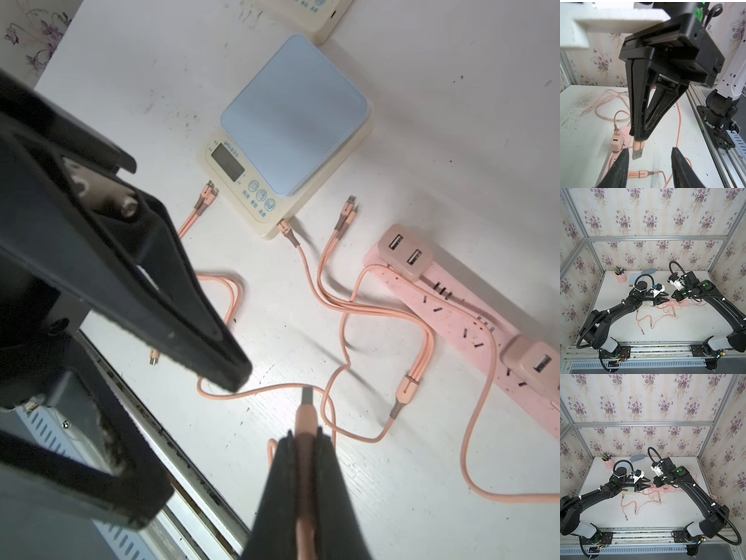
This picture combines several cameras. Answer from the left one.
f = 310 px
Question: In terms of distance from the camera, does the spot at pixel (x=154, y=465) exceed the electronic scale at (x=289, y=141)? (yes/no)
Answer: no

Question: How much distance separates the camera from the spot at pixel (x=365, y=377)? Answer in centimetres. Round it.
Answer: 31 cm

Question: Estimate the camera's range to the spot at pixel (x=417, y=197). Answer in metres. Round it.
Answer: 0.31 m

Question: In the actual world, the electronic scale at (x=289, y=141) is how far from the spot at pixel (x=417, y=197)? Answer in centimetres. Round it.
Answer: 14 cm

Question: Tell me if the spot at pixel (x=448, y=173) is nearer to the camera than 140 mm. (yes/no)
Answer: no

